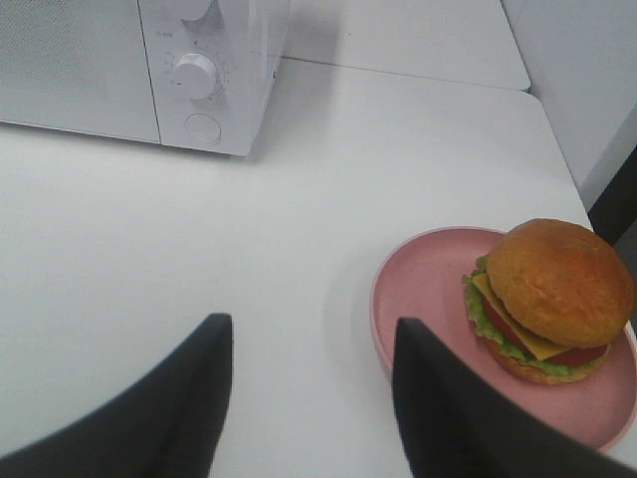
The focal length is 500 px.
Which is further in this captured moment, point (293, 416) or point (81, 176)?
point (81, 176)

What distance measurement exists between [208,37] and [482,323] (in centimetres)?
32.1

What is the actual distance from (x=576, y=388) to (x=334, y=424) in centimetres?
17.9

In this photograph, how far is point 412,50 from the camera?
0.716 m

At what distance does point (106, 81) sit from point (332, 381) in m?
0.335

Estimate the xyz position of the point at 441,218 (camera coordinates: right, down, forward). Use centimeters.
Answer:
(12.0, -0.2, 48.9)

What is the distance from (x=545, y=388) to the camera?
366 mm

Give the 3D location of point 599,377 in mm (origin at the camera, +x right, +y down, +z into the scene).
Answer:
(207, 115, 370)

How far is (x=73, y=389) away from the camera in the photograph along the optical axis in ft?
1.172

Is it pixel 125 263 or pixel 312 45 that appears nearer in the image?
pixel 125 263

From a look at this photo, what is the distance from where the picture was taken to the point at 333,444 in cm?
33.7

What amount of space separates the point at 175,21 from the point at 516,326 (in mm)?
357

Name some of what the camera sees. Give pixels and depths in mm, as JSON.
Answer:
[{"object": "salmon-pink plate", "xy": [422, 289], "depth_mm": 418}, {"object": "burger", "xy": [547, 293], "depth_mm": 336}]

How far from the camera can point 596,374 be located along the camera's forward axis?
372mm

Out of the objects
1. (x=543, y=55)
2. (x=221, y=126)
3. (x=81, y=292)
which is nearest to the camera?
(x=81, y=292)

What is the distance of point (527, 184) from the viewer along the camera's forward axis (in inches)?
20.85

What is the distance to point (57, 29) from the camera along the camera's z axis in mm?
427

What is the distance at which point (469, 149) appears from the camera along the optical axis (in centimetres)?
56.6
